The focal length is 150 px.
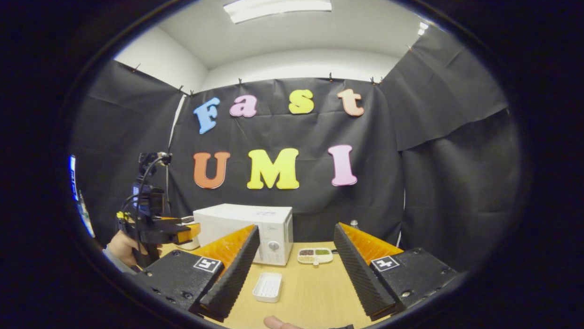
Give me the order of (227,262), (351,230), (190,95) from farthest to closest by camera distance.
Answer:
(190,95)
(351,230)
(227,262)

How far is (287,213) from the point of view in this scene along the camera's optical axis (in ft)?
2.164

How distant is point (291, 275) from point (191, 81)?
2544 millimetres

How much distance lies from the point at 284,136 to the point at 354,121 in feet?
1.771

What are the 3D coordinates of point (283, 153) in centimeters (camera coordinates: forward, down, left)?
(104.4, -8.7, 5.7)

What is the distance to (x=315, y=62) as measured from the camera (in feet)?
4.623

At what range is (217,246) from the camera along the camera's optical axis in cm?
9.5

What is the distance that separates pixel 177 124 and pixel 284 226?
4.790 ft

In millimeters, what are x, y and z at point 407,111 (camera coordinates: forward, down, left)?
(732, -406, -775)

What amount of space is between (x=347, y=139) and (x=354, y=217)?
0.608 meters

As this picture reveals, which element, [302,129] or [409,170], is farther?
[302,129]

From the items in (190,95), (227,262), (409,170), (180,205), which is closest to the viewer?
(227,262)

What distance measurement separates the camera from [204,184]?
100.7cm

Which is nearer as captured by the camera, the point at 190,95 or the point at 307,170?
the point at 307,170

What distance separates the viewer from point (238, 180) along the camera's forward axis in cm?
102.3

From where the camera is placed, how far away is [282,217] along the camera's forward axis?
592mm

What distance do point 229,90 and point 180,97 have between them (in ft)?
1.760

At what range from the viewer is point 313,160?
3.299 ft

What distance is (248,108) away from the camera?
1114 mm

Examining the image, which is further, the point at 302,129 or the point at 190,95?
the point at 190,95

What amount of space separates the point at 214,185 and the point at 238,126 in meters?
0.548

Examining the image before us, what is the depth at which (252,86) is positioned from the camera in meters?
1.158

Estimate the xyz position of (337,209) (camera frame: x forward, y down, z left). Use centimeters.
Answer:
(90.9, 32.8, -30.0)
